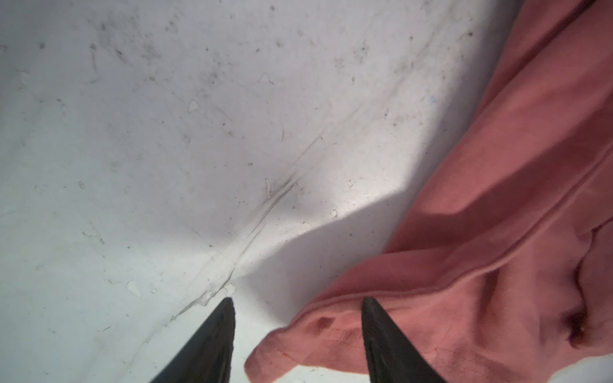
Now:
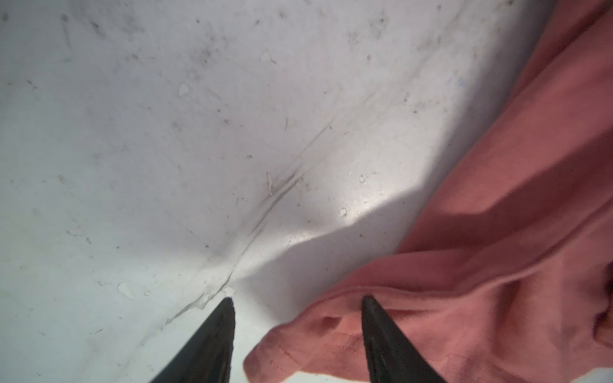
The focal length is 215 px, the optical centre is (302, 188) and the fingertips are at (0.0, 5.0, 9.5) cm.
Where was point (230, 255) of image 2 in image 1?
[232, 254]
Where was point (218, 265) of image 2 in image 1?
[221, 263]
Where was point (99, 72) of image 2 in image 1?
[120, 91]
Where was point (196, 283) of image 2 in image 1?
[199, 281]
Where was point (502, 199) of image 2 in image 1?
[473, 201]
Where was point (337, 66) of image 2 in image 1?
[326, 86]
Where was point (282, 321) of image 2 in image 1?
[280, 321]
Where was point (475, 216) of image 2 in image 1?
[451, 216]
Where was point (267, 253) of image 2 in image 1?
[266, 252]
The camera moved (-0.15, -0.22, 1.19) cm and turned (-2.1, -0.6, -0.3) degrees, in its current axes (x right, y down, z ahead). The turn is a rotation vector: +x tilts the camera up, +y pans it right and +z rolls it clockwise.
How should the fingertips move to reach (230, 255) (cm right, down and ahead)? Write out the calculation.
Same point in image 1: (232, 254)
Lens distortion: small
With the camera's turn undone = (232, 254) rotated by (2.1, 0.6, 0.3) degrees = (235, 245)
Disparity in y = 245 - 255 = -10 px
Pixels from centre = 245 - 188 = 57 px
Depth = (focal length * move down - pixels from centre * move ahead) / disparity = (215 * (-0.22) - 57 * 1.19) / (-10) = (-47.3 - 67.83) / (-10) = -115.13 / (-10) = 11.5 cm
Right of the camera ~ -3.9 cm
Down from the camera ~ 3.4 cm
From the fingertips = (right, down, depth) - fingertips = (-3.9, 3.4, 11.5) - (0.0, 5.0, 9.5) = (-3.9, -1.6, 2.0) cm
Would the fingertips close on that exact spot? no
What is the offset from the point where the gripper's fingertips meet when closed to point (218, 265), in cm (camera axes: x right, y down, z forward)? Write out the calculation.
Same point in image 1: (221, 263)
Lens distortion: small
With the camera's turn undone = (221, 263) rotated by (2.1, 0.6, 0.3) degrees = (224, 254)
Disparity in y = 254 - 265 = -11 px
Pixels from centre = 254 - 188 = 66 px
Depth = (focal length * move down - pixels from centre * move ahead) / disparity = (215 * (-0.22) - 66 * 1.19) / (-11) = (-47.3 - 78.54) / (-11) = -125.84 / (-11) = 11.4 cm
Right of the camera ~ -4.5 cm
Down from the camera ~ 3.8 cm
From the fingertips = (right, down, depth) - fingertips = (-4.5, 3.8, 11.4) - (0.0, 5.0, 9.5) = (-4.5, -1.2, 1.9) cm
Would the fingertips close on that exact spot? no
